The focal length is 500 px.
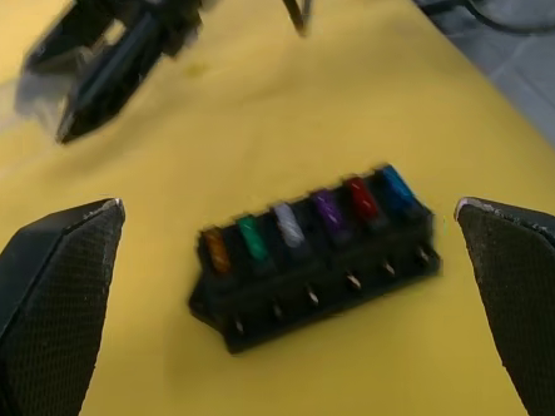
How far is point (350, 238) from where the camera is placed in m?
0.192

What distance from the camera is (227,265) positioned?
188 mm

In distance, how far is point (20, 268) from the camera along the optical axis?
0.217 ft

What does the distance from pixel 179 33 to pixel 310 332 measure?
16.0cm

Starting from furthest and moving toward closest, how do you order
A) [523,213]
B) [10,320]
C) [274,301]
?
[274,301]
[523,213]
[10,320]

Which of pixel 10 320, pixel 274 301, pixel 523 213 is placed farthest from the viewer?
pixel 274 301

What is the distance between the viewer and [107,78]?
22.4 centimetres

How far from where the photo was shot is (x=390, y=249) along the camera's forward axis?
0.645 ft

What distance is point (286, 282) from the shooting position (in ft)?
0.607

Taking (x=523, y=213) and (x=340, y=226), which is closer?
(x=523, y=213)

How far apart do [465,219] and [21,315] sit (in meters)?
0.082

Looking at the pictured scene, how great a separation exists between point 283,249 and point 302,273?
0.012 meters

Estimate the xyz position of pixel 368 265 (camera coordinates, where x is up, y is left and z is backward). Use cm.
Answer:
(-2.2, -3.5, -19.7)

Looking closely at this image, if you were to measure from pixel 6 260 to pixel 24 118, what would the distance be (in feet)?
0.685

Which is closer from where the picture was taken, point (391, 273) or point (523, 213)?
point (523, 213)

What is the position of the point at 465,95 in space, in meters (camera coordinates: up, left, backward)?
(0.063, -0.106, -0.282)

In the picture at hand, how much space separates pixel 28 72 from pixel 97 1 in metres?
0.054

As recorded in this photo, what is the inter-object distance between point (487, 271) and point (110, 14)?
23.3cm

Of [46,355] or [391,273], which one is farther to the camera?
[391,273]

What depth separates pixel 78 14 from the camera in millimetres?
252

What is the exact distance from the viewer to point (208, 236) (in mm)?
198

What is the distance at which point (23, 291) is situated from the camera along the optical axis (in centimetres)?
6.2

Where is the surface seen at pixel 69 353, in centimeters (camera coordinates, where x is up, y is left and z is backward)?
(-2.2, 3.1, -7.3)
